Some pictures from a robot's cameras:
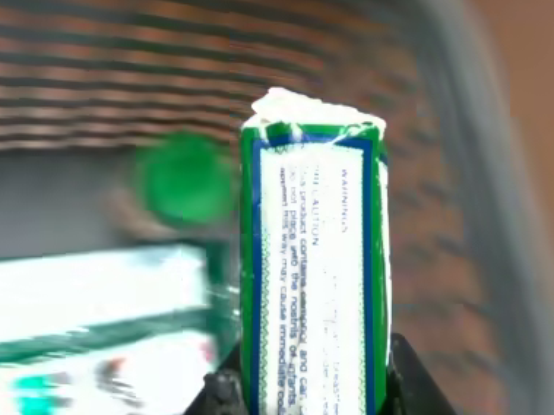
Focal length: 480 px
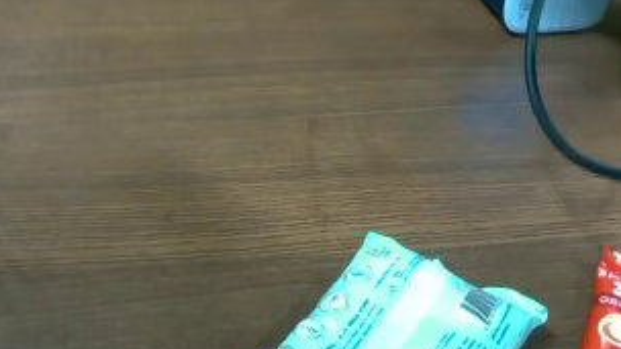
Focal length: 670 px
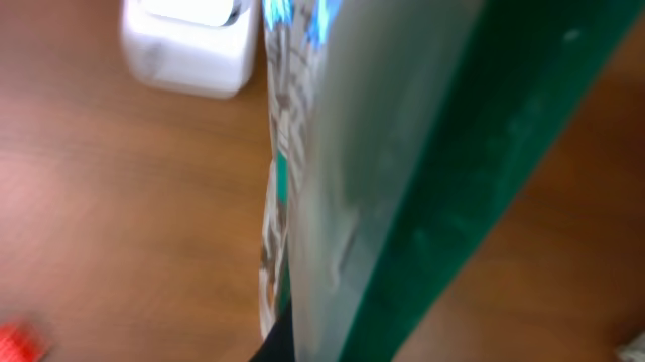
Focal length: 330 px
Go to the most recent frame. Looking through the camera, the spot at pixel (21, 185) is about 24.8 centimeters away.
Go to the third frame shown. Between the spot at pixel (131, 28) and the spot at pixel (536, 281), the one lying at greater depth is the spot at pixel (536, 281).
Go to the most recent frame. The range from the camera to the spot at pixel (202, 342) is 25.6 centimeters.
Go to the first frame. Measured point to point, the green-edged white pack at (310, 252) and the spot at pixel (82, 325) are 29.9 centimeters apart.
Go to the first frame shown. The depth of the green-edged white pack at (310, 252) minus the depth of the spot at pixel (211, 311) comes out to -30.2 centimeters.
